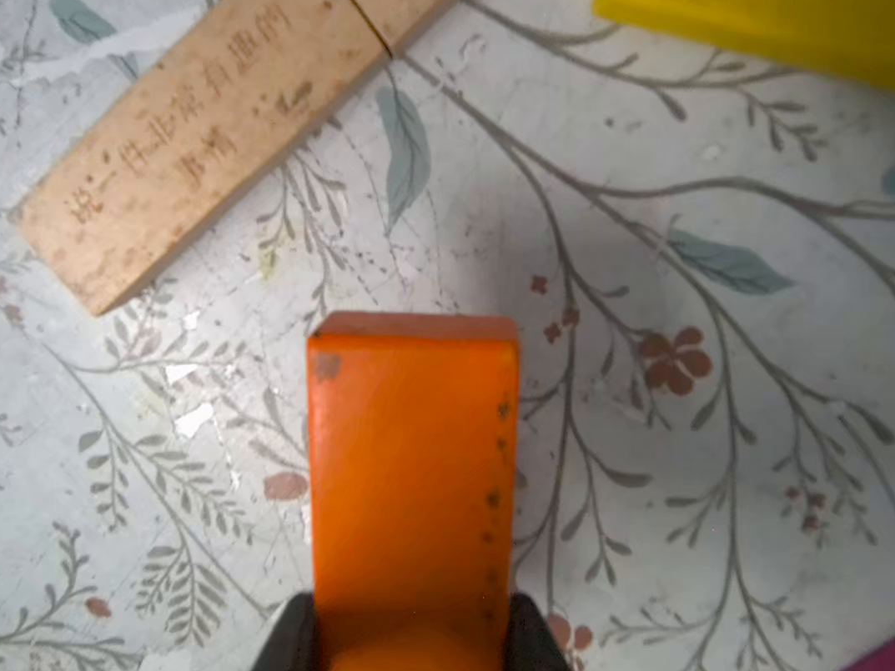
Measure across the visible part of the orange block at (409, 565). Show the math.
Physical span ~ 3.0 cm
Endpoints: (314, 565), (508, 565)
Apparent span = 508 - 314 = 194 px
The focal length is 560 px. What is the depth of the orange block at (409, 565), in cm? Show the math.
Distance from the camera = focal length * physical span / apparent span = 560 * 3.0 / 194 = 8.7 cm
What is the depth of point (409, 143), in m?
0.117
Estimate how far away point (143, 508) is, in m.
0.139
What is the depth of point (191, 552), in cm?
14.1
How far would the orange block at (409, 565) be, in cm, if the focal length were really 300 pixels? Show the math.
Distance from the camera = focal length * physical span / apparent span = 300 * 3.0 / 194 = 4.6 cm
